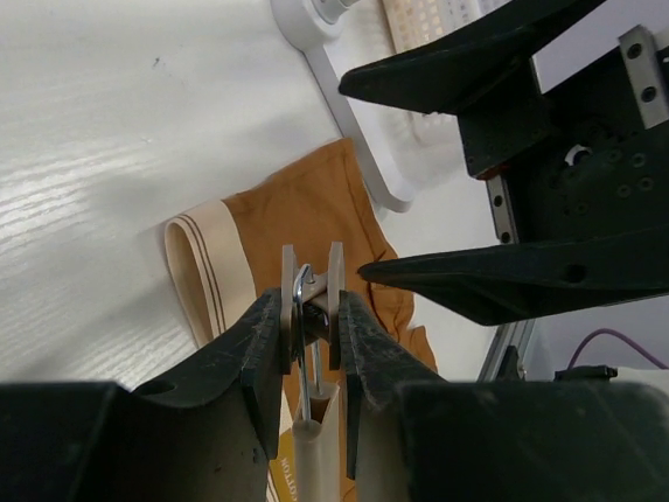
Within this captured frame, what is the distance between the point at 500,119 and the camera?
0.765ft

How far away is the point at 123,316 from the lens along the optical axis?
21.0 cm

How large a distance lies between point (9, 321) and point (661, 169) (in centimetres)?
25.5

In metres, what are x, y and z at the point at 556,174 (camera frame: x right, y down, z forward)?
(0.107, -0.037, 0.220)

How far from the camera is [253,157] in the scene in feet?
0.972

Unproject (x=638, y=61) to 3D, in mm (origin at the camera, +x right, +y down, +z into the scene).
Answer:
(123, -77, 183)

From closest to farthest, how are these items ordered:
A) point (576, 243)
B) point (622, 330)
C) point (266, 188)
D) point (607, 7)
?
point (576, 243)
point (266, 188)
point (607, 7)
point (622, 330)

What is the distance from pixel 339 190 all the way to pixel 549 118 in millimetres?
181

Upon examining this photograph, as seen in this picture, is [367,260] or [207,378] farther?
[367,260]

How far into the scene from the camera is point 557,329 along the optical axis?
845mm

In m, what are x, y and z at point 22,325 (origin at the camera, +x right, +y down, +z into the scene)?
(-0.123, 0.029, 0.177)

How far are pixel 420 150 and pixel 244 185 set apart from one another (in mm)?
290

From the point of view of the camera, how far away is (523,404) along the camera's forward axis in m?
0.033

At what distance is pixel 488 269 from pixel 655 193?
6.9 centimetres

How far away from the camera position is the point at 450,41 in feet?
0.670

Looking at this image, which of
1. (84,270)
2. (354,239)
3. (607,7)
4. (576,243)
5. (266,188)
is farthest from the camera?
(607,7)

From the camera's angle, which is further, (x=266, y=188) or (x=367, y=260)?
(x=367, y=260)

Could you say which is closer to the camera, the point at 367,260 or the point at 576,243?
the point at 576,243

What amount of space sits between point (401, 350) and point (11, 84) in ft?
0.640

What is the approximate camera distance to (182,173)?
249mm

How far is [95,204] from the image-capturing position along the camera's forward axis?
20.7cm

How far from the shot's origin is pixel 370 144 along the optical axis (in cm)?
38.9

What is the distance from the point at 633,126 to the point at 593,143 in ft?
0.053
